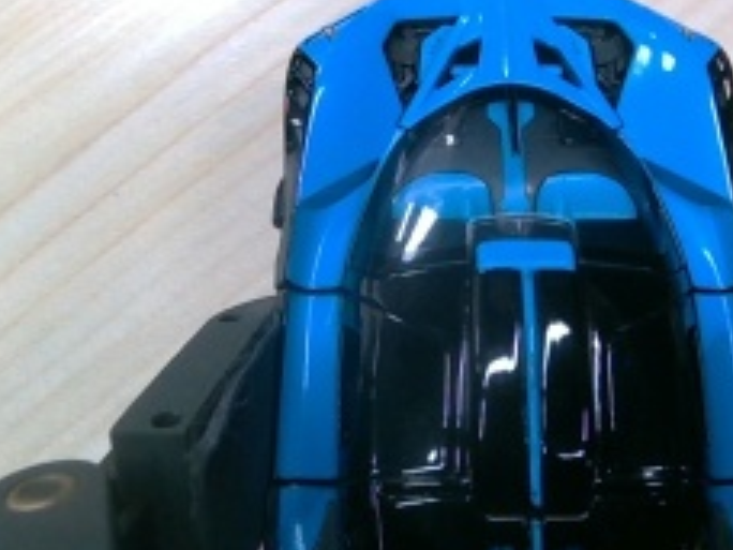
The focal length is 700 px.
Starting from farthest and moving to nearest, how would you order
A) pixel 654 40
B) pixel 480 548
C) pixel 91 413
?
pixel 91 413 > pixel 654 40 > pixel 480 548

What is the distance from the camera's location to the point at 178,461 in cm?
6.3

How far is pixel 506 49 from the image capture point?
0.094 meters

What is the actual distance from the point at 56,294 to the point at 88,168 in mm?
27

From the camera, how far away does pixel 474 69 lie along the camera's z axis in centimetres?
9.4

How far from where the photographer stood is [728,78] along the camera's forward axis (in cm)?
8.8

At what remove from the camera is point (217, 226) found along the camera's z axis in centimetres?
14.0

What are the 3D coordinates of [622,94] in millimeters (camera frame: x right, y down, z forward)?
(34, -24, 90)

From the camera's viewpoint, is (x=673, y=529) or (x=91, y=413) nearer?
(x=673, y=529)

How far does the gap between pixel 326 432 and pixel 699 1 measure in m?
0.133

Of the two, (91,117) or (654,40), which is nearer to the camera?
(654,40)

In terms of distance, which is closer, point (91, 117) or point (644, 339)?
point (644, 339)

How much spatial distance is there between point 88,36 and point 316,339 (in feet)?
0.363

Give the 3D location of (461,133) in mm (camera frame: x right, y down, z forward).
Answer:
(12, -18, 90)

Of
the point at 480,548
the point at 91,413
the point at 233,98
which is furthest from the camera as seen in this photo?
the point at 233,98

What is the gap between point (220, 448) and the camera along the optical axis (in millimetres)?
68

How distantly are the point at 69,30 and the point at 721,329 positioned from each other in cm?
14.6

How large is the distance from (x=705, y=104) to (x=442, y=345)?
0.048m

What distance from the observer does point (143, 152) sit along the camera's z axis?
148mm

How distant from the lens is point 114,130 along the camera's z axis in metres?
0.150

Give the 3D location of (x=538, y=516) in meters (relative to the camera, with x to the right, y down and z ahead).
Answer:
(0.017, 0.024, 0.068)

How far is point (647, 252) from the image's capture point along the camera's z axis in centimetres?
7.9

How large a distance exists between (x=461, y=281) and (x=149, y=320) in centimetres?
7.7
